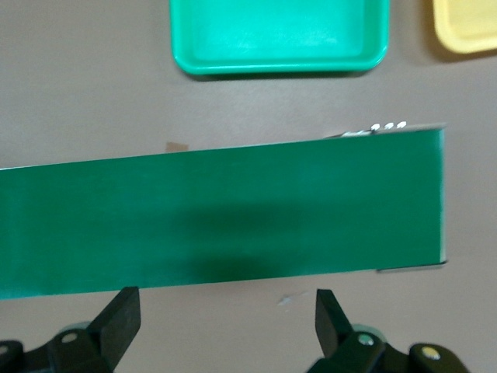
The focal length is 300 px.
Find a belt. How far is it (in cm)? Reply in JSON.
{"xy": [217, 217], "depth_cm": 32.7}
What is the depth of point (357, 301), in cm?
41.0
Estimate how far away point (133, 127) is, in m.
0.39
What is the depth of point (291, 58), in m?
0.37
